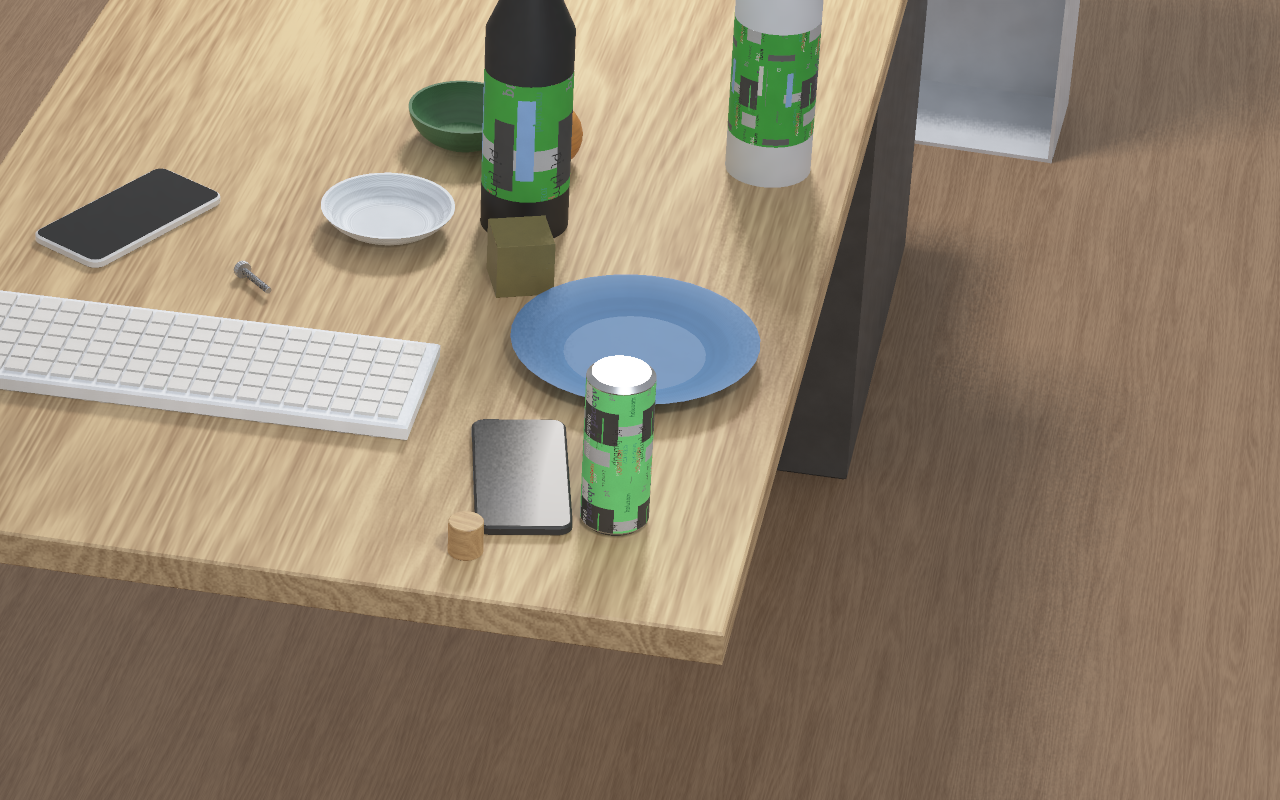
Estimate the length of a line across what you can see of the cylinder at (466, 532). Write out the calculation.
True size ≈ 3.7 cm
Opposite edges: (466, 511), (466, 560)
Size in pixels = 560 − 511 = 49 px
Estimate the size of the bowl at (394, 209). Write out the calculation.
True size ≈ 11.4 cm
Opposite edges: (321, 209), (454, 209)
Size in pixels = 454 − 321 = 133 px
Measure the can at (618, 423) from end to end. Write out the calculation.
True size ≈ 14.0 cm
Opposite edges: (612, 535), (622, 356)
Size in pixels = √((622 − 612)² + (535 − 356)²) = 179 px
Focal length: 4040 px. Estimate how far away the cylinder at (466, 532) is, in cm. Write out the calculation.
Depth = focal length × true size ÷ size in pixels = 4040 × 3.7 ÷ 49 = 305.1 cm
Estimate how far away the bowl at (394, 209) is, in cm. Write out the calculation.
Depth = focal length × true size ÷ size in pixels = 4040 × 11.4 ÷ 133 = 346.3 cm
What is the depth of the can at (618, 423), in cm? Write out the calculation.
Depth = focal length × true size ÷ size in pixels = 4040 × 14.0 ÷ 179 = 316.0 cm
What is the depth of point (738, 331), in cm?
331.5
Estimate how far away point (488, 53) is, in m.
3.38
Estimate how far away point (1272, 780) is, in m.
4.09
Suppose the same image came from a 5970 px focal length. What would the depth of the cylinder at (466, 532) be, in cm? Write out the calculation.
Depth = focal length × true size ÷ size in pixels = 5970 × 3.7 ÷ 49 = 450.8 cm
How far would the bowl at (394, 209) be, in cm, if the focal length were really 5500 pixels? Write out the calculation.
Depth = focal length × true size ÷ size in pixels = 5500 × 11.4 ÷ 133 = 471.4 cm
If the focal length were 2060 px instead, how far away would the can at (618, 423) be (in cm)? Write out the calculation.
Depth = focal length × true size ÷ size in pixels = 2060 × 14.0 ÷ 179 = 161.1 cm
